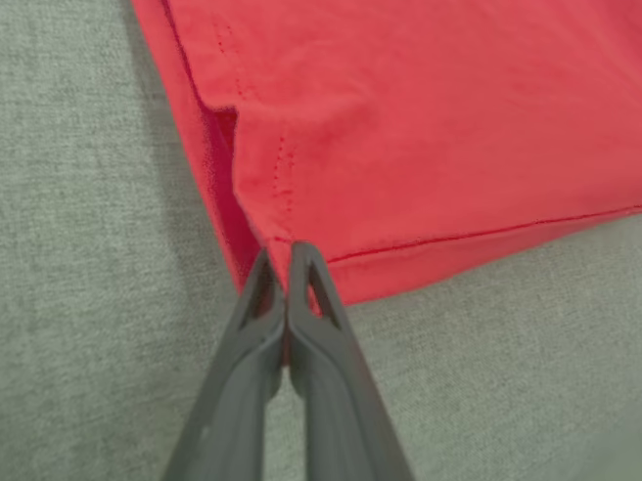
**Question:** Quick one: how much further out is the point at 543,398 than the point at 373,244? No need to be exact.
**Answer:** 26 mm

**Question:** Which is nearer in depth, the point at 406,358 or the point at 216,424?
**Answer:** The point at 216,424

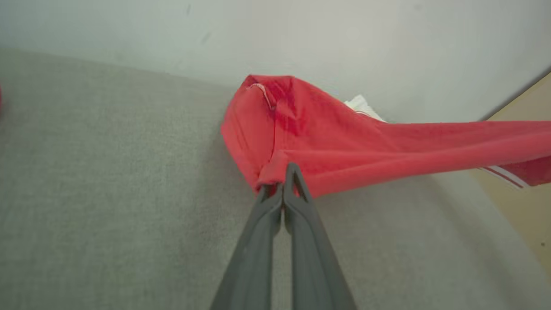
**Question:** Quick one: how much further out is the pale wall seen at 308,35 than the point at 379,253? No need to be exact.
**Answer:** 198 mm

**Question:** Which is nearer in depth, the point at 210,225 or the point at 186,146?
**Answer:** The point at 210,225

